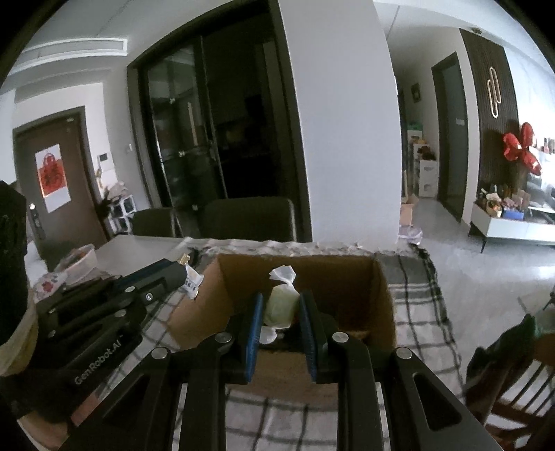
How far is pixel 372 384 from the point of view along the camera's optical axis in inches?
1.99

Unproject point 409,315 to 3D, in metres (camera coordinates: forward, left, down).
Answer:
(0.320, -0.232, 0.139)

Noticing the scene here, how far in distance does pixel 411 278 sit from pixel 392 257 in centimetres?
8.4

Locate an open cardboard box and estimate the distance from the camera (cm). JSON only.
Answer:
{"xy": [382, 305], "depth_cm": 20.9}

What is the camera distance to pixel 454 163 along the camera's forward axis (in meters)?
2.030

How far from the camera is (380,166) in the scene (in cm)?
110.9

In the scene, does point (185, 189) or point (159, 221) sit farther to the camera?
point (185, 189)

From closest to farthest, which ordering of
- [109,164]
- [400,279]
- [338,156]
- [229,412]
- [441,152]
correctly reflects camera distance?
[229,412] < [400,279] < [338,156] < [109,164] < [441,152]

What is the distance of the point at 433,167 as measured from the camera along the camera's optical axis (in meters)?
2.497

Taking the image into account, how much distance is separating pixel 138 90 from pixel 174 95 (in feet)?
1.720

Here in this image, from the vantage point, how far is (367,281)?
0.266 meters

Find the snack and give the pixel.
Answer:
[191, 283]

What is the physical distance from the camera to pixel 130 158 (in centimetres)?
161.7

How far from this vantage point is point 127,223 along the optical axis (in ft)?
5.864

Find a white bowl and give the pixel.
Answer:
(83, 262)

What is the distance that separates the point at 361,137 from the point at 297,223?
0.718 metres

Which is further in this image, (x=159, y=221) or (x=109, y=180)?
(x=109, y=180)

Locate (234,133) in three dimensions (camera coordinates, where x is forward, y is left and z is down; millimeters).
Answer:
(1428, 344, -781)

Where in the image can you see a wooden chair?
[513, 382]

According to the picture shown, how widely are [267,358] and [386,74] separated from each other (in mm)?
1363

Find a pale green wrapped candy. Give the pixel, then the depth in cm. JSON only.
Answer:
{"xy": [282, 304], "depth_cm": 11.4}

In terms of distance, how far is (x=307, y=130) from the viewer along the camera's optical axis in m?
1.132
